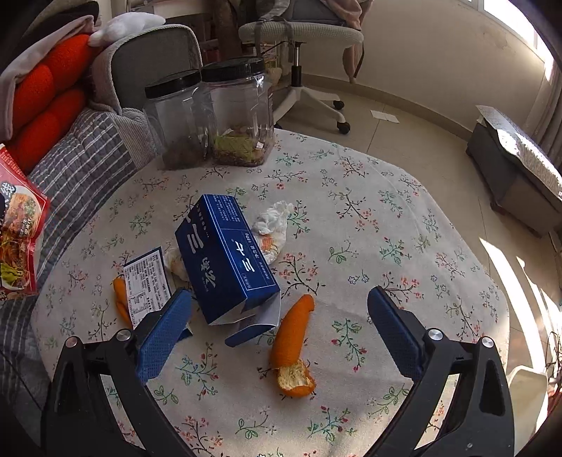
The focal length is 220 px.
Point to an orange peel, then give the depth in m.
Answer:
[292,341], 0.160 m

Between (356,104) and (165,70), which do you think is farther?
(356,104)

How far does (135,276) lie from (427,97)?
5.754ft

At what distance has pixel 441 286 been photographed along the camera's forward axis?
200 millimetres

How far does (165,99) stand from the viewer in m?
0.241

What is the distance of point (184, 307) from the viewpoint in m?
0.099

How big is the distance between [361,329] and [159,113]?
0.385 meters

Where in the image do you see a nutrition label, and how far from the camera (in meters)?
[146, 281], 0.192 meters

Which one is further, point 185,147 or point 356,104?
point 356,104

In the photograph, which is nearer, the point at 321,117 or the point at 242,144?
the point at 242,144

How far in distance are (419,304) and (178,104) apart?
0.401 metres

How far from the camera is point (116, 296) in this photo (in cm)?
19.7

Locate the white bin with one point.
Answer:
(527, 390)

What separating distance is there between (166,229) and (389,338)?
0.270m

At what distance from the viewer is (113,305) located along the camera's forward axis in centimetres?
19.0

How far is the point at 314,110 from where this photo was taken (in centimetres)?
104.8

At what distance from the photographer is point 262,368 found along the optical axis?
16.3cm

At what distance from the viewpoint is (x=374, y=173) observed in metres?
0.316

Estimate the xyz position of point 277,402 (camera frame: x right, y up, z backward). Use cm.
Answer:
(-0.3, -15.0, -14.4)

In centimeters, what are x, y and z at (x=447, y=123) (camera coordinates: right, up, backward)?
(118.7, 76.0, -105.9)

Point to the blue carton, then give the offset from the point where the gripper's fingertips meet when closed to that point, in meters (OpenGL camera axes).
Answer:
(225, 260), offset (-0.044, 0.013, -0.034)
